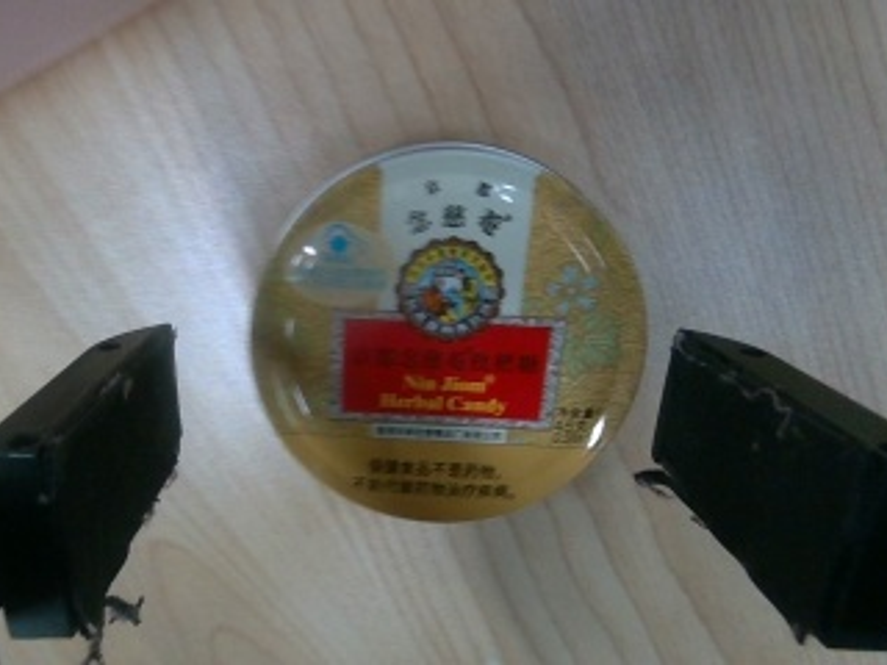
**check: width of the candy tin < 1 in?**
no

